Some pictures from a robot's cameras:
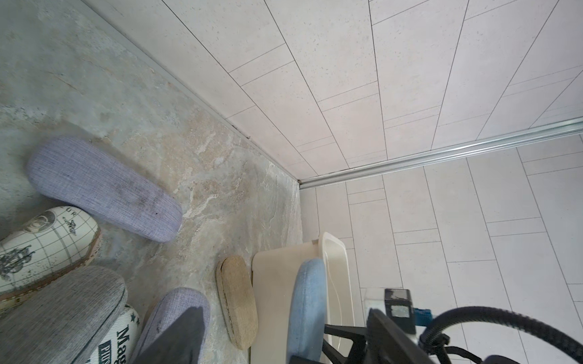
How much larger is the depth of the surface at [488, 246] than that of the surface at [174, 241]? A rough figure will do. By about 12 inches.
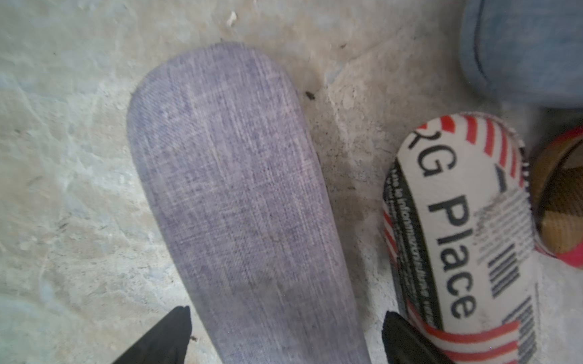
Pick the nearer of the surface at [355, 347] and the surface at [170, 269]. Looks like the surface at [355, 347].
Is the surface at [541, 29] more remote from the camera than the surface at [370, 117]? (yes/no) No
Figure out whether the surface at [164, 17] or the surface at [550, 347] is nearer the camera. The surface at [164, 17] is closer to the camera.
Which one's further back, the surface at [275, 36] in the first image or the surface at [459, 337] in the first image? I'd go with the surface at [459, 337] in the first image.
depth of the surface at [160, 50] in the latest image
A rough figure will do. Looks like 4 inches.
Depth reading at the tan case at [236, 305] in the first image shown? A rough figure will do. That's 15 inches.
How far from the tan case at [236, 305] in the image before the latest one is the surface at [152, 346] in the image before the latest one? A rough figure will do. Somewhere around 14 inches.
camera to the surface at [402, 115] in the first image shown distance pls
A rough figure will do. Looks like 23 inches.
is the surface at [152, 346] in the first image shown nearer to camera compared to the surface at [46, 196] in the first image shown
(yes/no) Yes
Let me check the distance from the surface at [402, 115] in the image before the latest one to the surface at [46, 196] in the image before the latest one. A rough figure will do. roughly 26 inches
